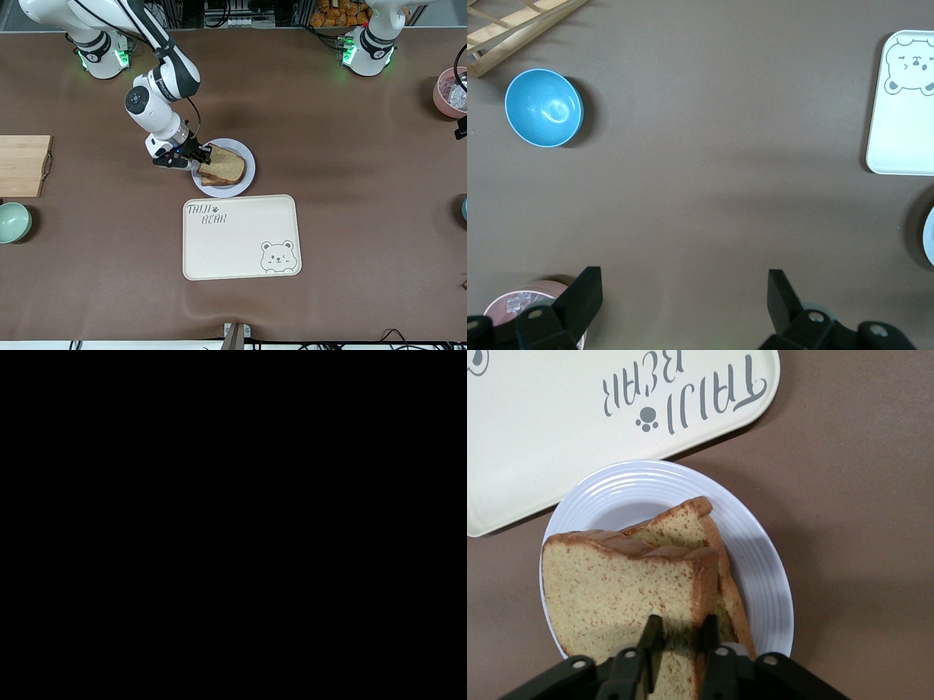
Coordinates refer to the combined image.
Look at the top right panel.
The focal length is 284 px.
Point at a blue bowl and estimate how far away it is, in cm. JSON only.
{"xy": [543, 107], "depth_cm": 52.9}
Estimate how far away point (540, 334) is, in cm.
9.5
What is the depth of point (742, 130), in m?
0.553
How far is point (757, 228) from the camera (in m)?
0.593
